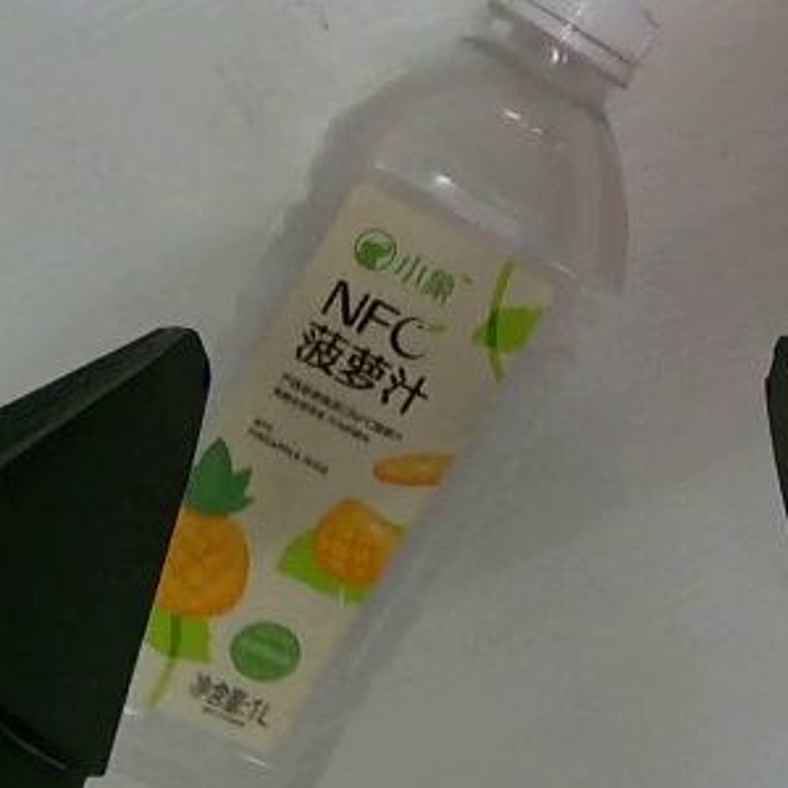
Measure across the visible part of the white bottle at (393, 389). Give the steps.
True size ≈ 9.3 cm
Edges: (247, 315), (514, 452)
Apparent size = √((514 − 247)² + (452 − 315)²) = 300 px
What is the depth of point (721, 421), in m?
0.333
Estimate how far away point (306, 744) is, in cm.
25.6
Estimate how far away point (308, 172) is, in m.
0.293
